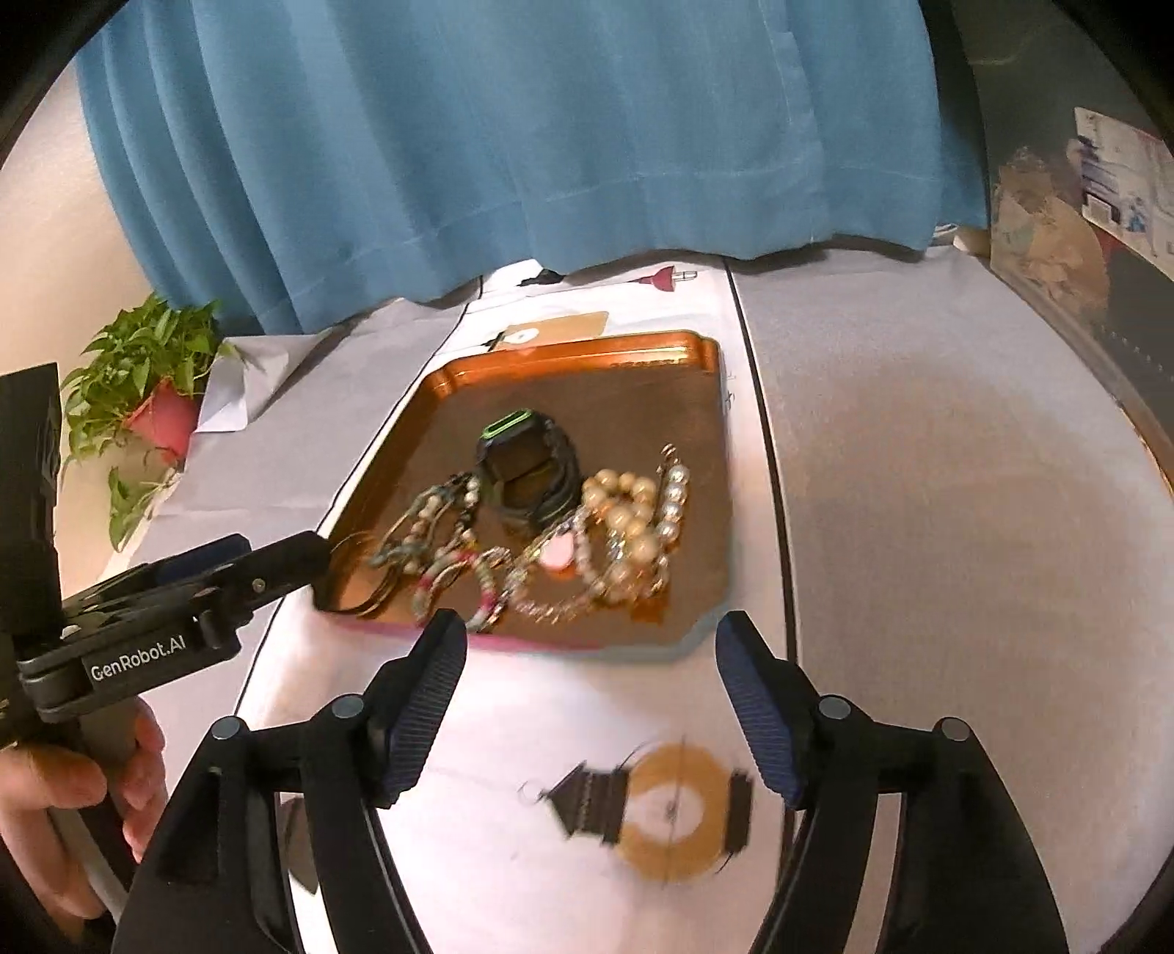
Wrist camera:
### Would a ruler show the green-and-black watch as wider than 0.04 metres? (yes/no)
Yes.

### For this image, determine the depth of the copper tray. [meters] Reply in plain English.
The depth is 0.360 metres.

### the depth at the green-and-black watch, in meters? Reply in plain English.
The green-and-black watch sits about 0.254 metres away.

